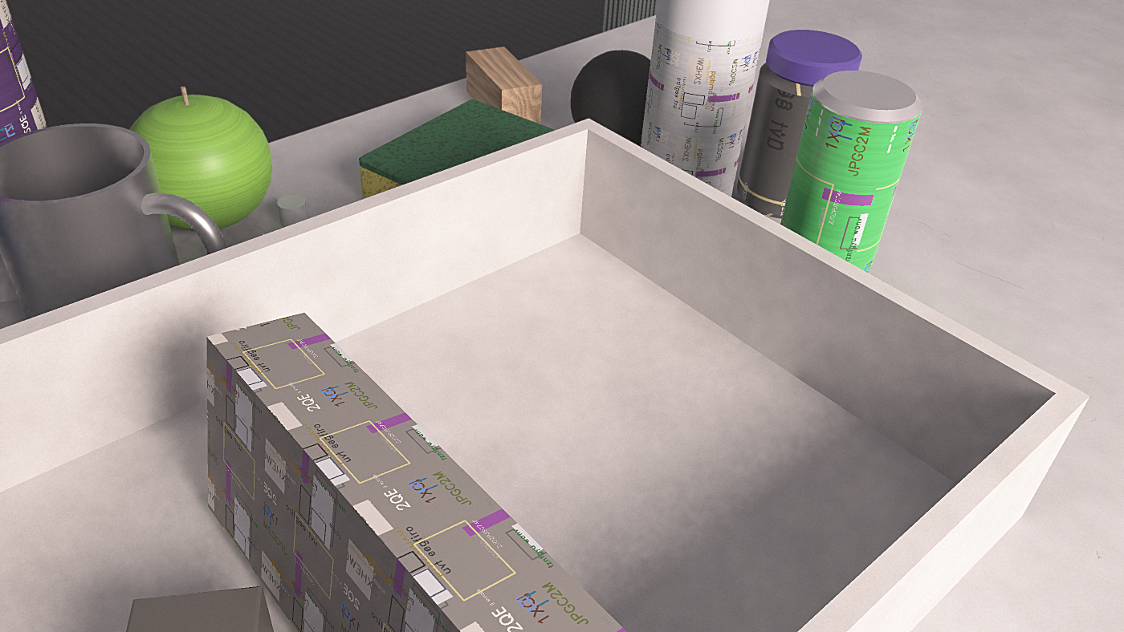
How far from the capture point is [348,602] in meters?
0.30

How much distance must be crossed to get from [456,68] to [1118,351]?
2.41 metres

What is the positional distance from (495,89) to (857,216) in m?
0.31

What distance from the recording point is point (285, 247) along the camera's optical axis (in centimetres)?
42.8

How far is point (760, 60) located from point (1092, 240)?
1.058ft

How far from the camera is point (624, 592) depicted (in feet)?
1.21

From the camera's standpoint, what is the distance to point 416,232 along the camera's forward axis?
1.574 feet

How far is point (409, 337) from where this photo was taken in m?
0.49

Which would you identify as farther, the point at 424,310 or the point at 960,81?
the point at 960,81

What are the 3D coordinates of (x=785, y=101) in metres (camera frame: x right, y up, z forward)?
(0.135, 0.130, 0.553)

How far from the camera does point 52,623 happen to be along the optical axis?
0.35 metres

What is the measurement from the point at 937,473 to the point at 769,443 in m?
0.08

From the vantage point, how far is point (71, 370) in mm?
386

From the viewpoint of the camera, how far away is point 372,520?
27.8cm

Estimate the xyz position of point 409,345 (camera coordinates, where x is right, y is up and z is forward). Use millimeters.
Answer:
(-80, -15, 482)

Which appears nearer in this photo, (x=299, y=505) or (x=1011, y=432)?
(x=299, y=505)

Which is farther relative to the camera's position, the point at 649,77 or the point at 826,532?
the point at 649,77
